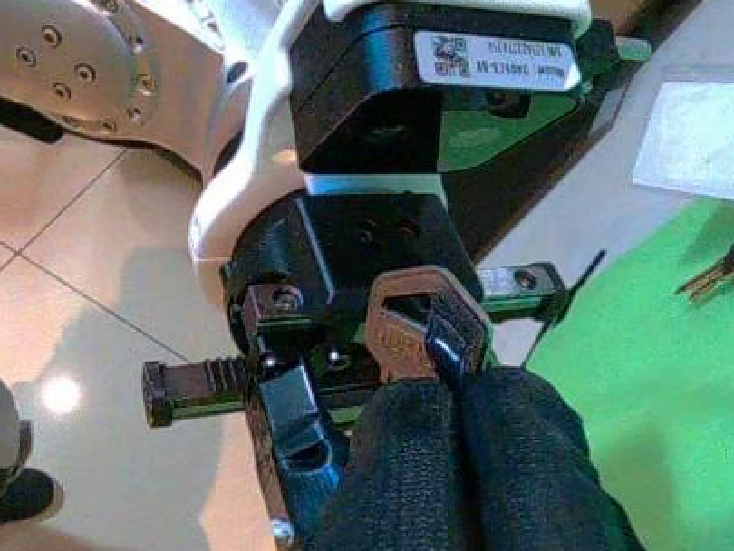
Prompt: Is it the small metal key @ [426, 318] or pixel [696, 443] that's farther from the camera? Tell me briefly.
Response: My answer is pixel [696, 443].

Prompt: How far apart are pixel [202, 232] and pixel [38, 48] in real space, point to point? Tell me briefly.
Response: Just about 0.077 metres.

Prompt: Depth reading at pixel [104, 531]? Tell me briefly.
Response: 0.813 metres from the camera.

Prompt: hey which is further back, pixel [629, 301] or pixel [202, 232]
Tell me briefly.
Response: Farther: pixel [629, 301]

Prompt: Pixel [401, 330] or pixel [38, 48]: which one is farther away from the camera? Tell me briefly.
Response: The farther one is pixel [38, 48].

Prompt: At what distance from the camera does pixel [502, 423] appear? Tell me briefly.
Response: About 0.078 metres.

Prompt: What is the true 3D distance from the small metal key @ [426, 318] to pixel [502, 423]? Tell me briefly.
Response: It's about 0.030 metres.

